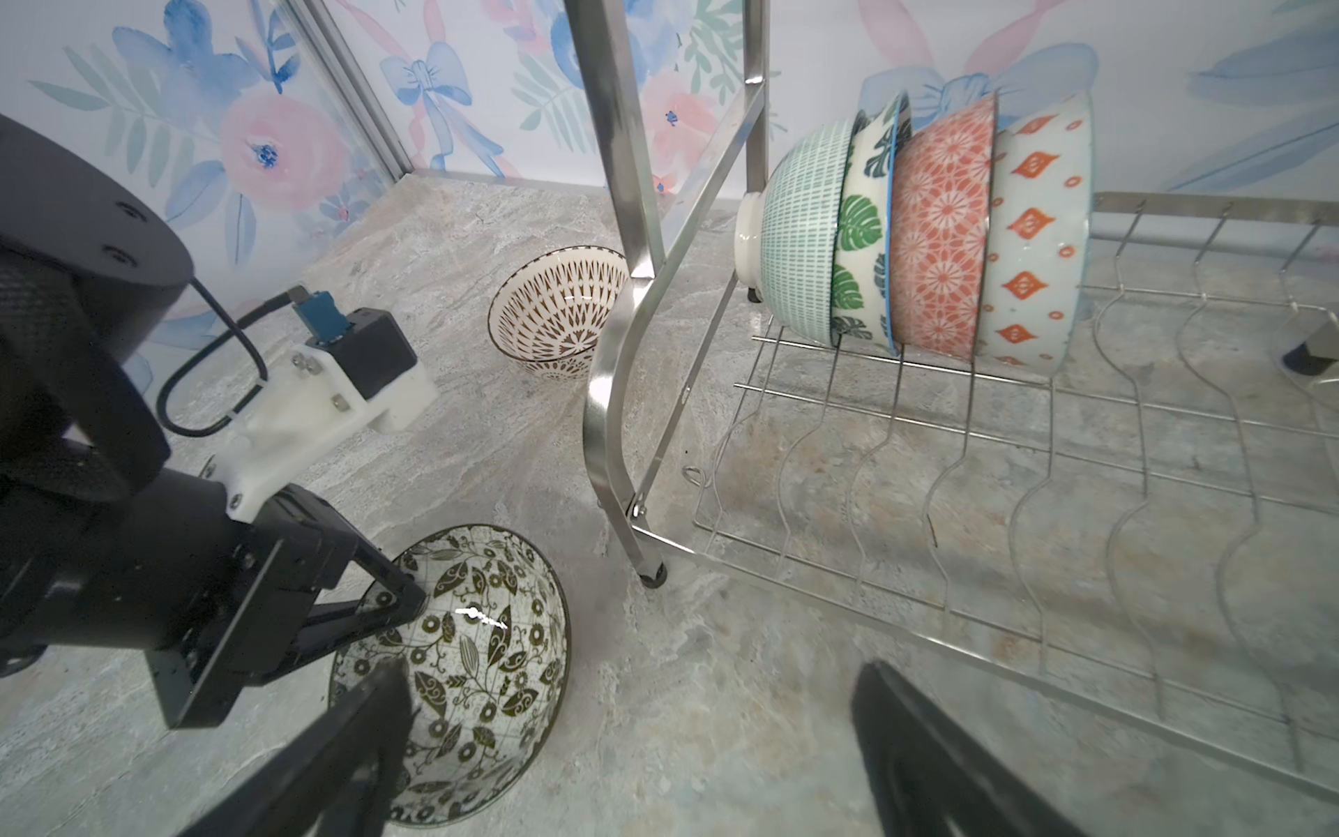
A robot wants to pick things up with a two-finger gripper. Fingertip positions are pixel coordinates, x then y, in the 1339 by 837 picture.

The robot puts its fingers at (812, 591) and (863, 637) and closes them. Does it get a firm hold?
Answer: No

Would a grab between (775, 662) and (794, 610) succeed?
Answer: No

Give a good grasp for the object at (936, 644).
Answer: [[888, 665], [902, 610]]

